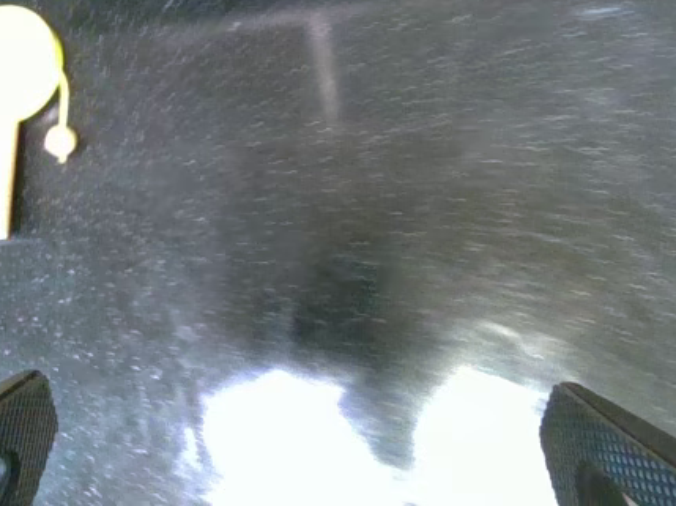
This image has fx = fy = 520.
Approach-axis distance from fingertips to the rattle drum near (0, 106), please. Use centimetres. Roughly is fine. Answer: 14
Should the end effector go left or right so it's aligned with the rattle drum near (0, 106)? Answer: left
